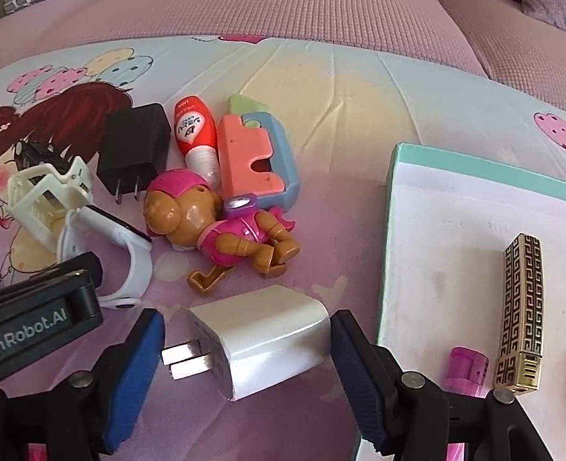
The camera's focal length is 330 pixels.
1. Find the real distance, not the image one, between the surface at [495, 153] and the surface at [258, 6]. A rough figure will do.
14 inches.
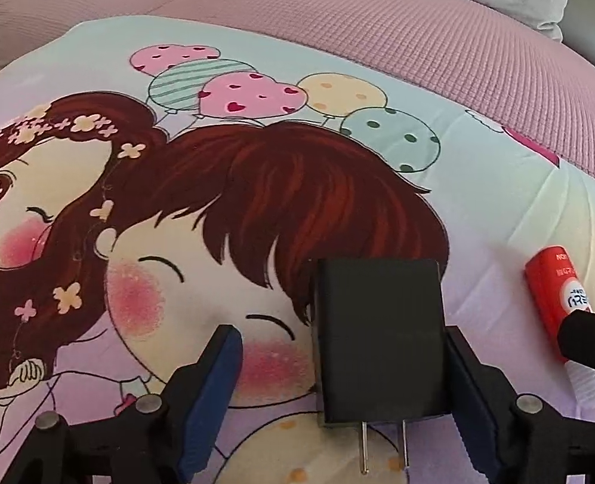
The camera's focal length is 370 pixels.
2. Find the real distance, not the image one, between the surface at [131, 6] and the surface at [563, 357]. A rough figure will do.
24 inches.
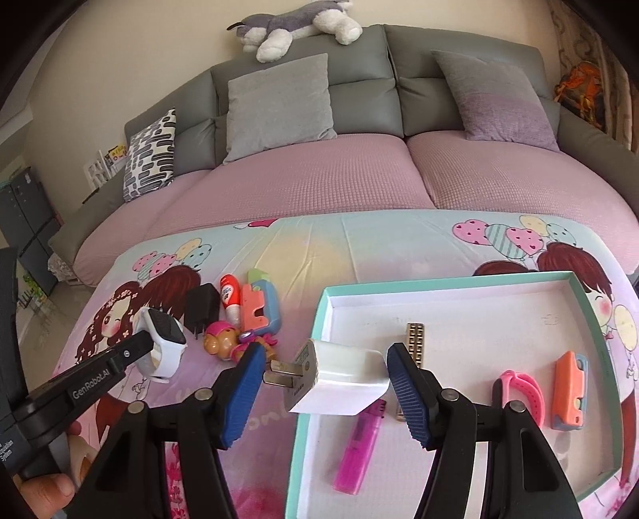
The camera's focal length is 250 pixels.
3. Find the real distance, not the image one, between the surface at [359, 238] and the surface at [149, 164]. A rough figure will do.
42 inches.
